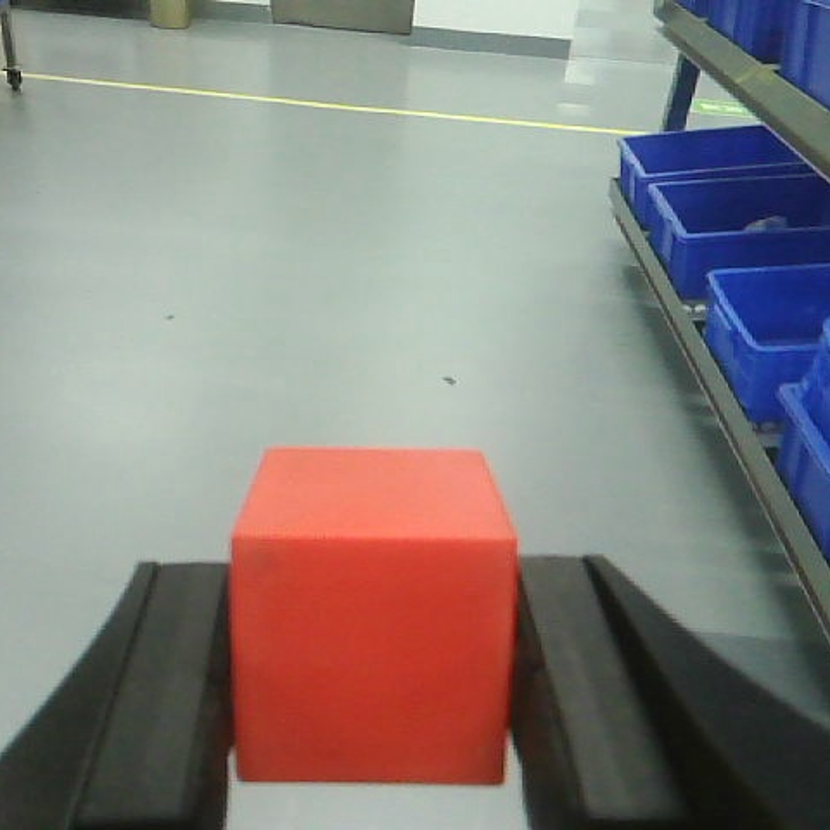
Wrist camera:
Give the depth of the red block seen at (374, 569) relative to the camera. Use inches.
4.1 in
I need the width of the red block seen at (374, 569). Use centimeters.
3.5 cm
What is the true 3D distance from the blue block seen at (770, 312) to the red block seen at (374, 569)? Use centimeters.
181.6 cm
